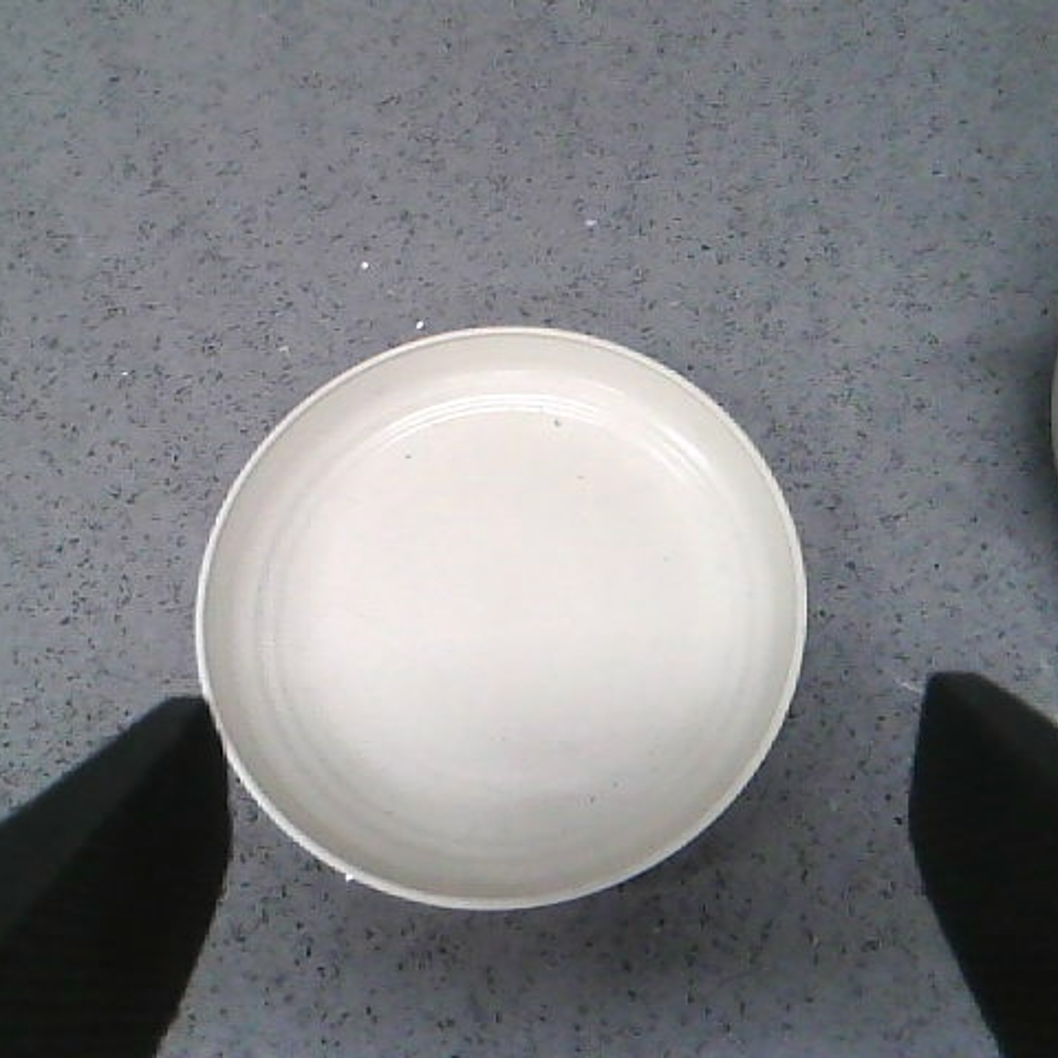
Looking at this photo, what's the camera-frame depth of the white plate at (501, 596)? 37.2 centimeters
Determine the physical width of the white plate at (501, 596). 19.2 centimeters
